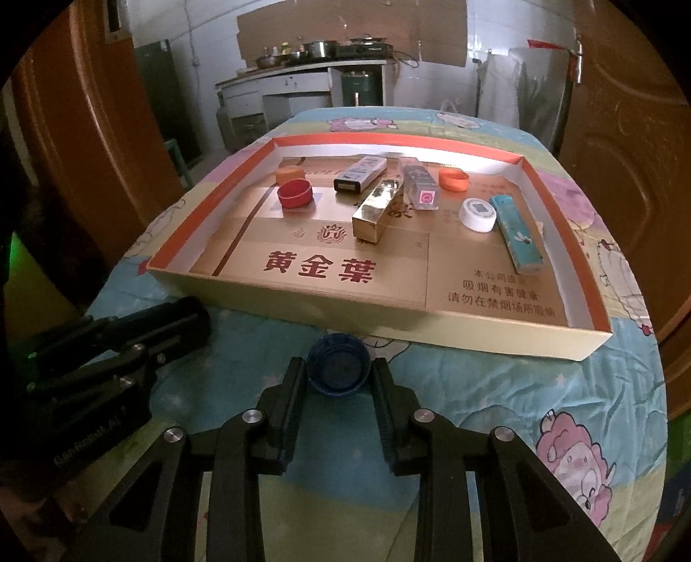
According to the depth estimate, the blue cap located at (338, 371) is 11.6 cm from the camera.
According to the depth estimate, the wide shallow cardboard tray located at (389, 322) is 12.6 cm from the camera.
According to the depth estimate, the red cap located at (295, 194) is 21.5 cm from the camera.
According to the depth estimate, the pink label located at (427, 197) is 18.6 cm from the camera.
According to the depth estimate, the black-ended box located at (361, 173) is 21.9 cm from the camera.
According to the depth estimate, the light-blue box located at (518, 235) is 16.0 cm from the camera.
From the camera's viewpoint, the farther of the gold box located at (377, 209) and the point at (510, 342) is the gold box located at (377, 209).
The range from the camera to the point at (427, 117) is 40.9 cm.
